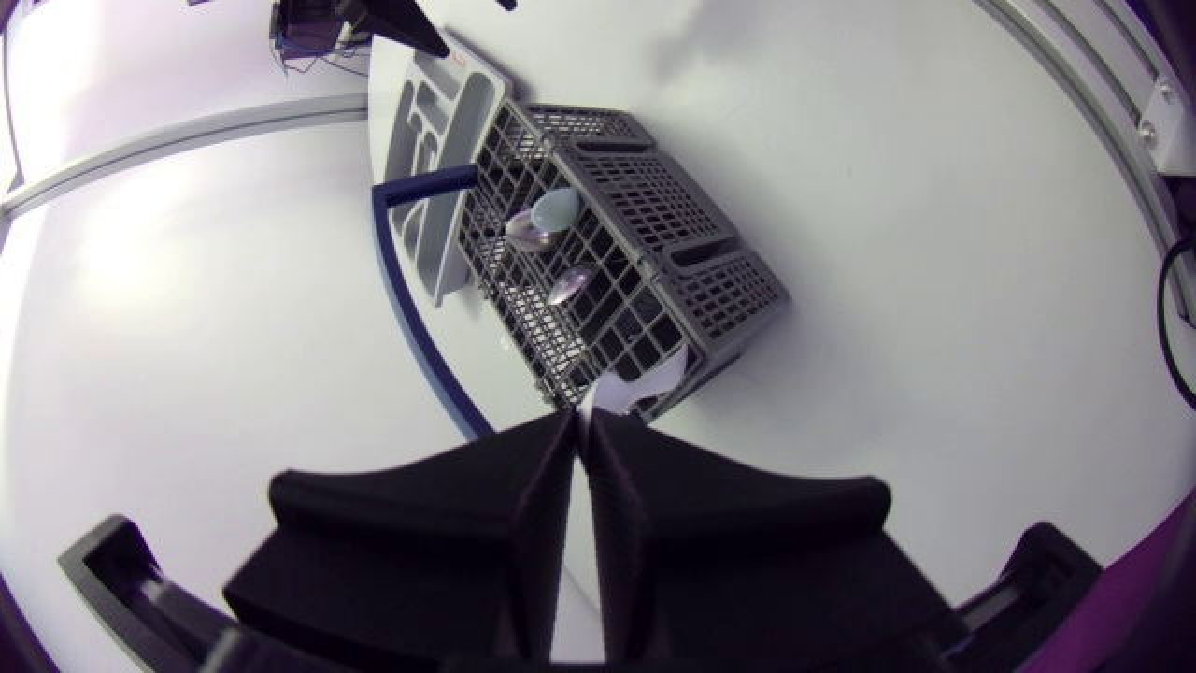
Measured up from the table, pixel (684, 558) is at 255 mm.
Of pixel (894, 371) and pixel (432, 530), pixel (432, 530) is higher.
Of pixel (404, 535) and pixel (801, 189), pixel (801, 189) is lower.
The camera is 280 mm above the table.
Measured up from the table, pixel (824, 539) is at 242 mm.
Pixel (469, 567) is 272 mm above the table.
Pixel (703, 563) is 254 mm above the table.
